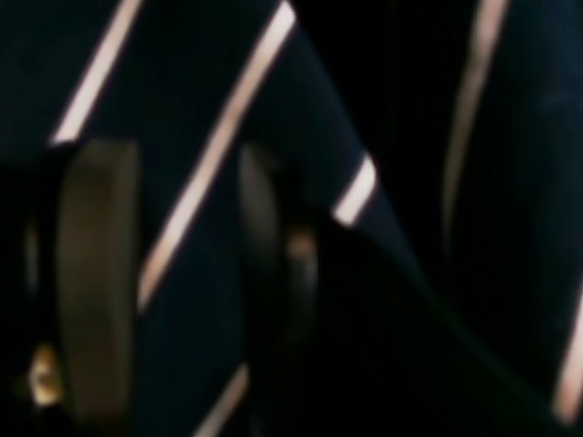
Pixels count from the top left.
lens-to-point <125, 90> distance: 0.118 m
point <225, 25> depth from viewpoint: 0.117 m
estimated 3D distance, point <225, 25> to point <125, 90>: 0.020 m
